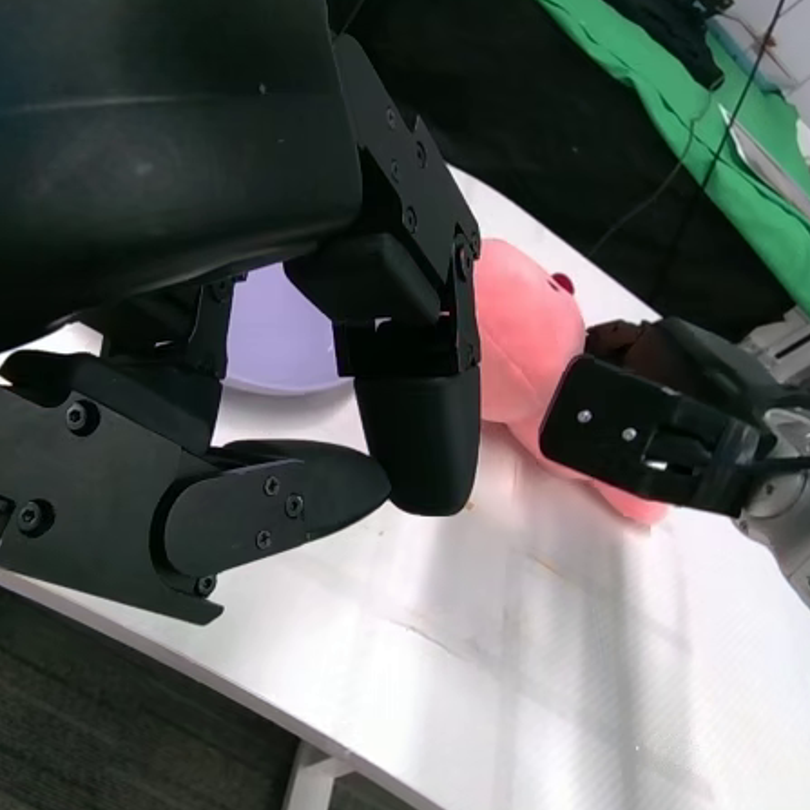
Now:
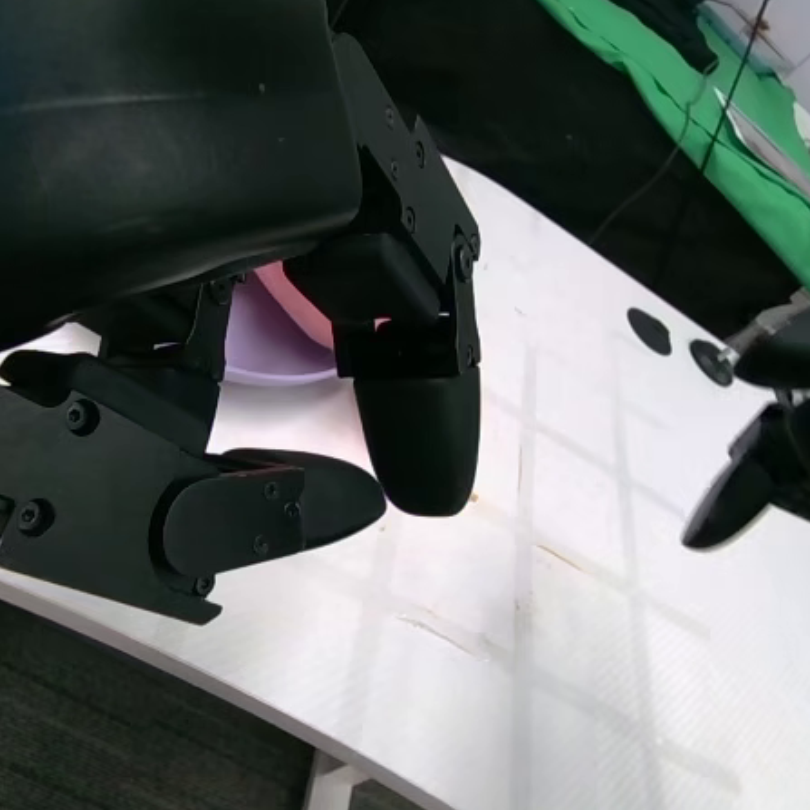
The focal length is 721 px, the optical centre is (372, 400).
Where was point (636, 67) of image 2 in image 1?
[643, 83]
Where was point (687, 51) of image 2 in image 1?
[694, 67]
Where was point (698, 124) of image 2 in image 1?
[701, 141]
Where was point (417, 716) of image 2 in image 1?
[406, 717]
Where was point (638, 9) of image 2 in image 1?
[648, 24]
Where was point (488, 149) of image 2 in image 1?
[494, 156]
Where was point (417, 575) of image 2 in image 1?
[411, 580]
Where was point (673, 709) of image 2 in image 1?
[651, 718]
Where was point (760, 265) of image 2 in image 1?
[756, 283]
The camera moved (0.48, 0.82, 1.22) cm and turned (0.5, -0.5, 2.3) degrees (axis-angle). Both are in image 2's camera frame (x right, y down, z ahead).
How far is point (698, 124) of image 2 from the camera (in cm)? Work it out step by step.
Same point in image 1: (701, 141)
Lens distortion: small
With the camera's turn undone = (701, 141) rotated by (-0.5, 0.5, -2.3) degrees = (697, 134)
Parallax in y = 134 − 124 = 10 px
Pixels from centre = 134 − 400 = -266 px
Depth = (focal length × move down − pixels from centre × move ahead) / parallax = (721 × 0.82 − (-266) × 1.22) / 10 = (591.22 − (-324.52)) / 10 = 915.74 / 10 = 91.6 cm
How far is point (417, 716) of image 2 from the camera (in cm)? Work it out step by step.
Same point in image 1: (406, 717)
Lens distortion: small
With the camera's turn undone = (406, 717) rotated by (-0.5, 0.5, -2.3) degrees = (425, 723)
Parallax in x = 425 − 417 = 8 px, too small to triangulate
Estimated depth ≈ 32.5 cm
